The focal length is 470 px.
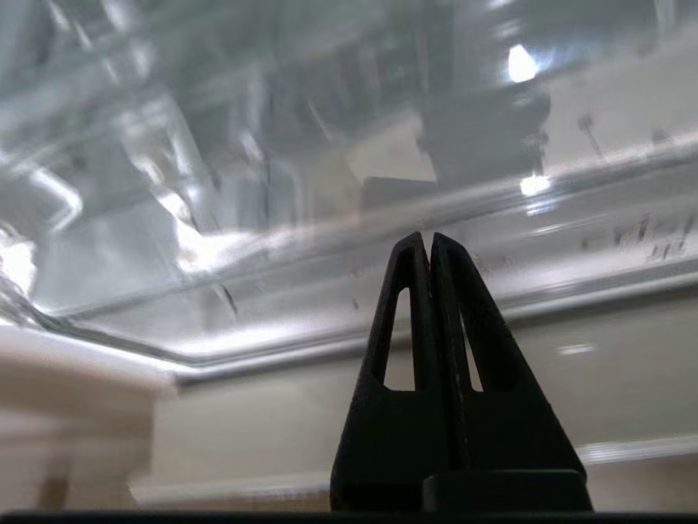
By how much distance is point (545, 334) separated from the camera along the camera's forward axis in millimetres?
213

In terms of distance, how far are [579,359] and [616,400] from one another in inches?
0.88

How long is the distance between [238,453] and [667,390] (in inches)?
8.26

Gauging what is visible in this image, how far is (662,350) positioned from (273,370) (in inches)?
7.66

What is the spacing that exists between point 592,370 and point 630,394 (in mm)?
18

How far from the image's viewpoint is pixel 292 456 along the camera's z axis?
242 mm

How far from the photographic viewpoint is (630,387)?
7.59 inches

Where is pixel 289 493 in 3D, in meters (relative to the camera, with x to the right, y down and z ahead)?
(-0.029, 0.115, 0.236)

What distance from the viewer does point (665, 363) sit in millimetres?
191

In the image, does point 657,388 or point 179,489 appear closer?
point 657,388

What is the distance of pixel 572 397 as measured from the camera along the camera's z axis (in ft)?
0.658

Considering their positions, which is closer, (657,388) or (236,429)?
(657,388)

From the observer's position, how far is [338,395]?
0.244m

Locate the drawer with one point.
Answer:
(284, 217)

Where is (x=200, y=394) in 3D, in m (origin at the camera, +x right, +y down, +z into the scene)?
(-0.085, 0.076, 0.278)

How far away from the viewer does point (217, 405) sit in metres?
0.272

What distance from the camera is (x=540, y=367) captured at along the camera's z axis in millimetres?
210
